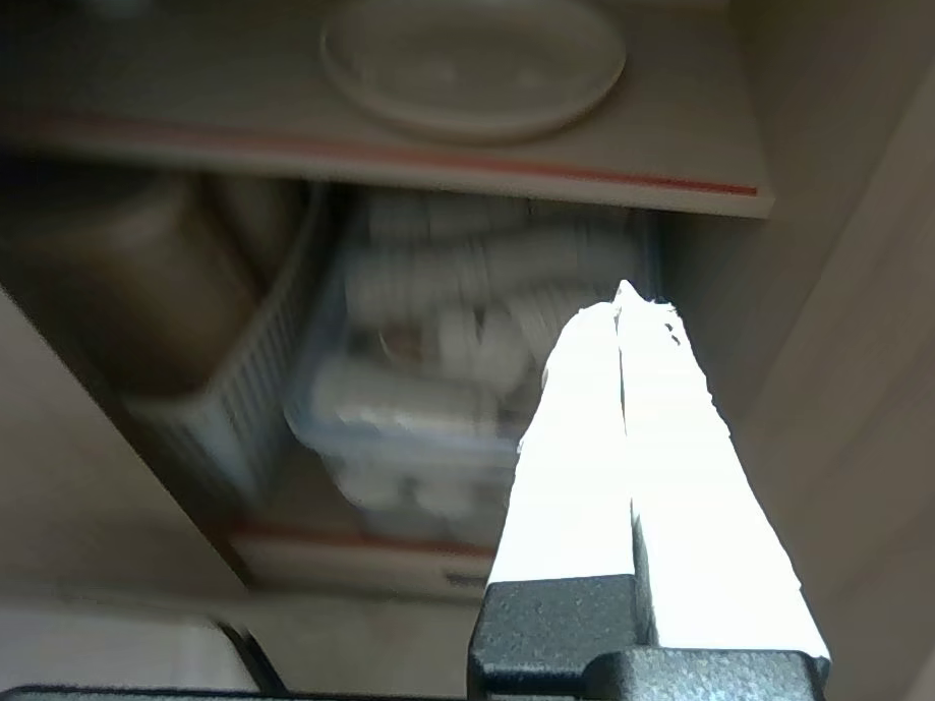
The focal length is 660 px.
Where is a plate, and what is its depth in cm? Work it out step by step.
Position in the image: (473, 57)
Edge pixels: (327, 64), (625, 64)
Apparent span = 625 − 327 = 298 px
True span ≈ 19.5 cm
Distance = focal length × true span / apparent span = 660 × 19.5 / 298 = 43.2 cm
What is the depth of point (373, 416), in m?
0.506
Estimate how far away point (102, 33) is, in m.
0.447
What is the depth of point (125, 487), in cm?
47.3
